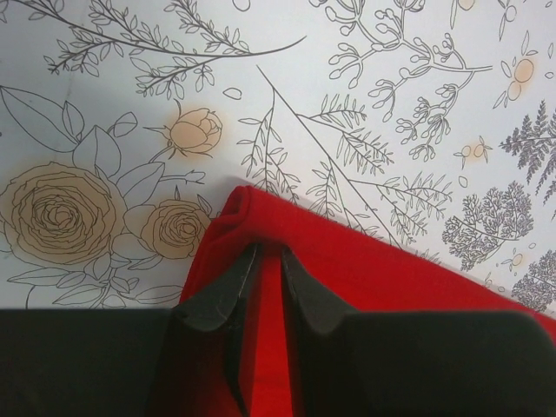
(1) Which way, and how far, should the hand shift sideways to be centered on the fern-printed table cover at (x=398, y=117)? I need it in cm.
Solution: Right by 5.8 centimetres.
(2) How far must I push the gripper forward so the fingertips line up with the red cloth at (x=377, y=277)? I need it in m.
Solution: 0.007 metres.
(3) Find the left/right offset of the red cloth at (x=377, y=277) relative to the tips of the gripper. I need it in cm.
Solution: Right by 5.8 centimetres.
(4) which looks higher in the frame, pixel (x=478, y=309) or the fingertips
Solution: The fingertips.
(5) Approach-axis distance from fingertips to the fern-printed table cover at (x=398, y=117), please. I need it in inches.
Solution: 1.9 inches.
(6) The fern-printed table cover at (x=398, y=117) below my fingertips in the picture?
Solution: No.
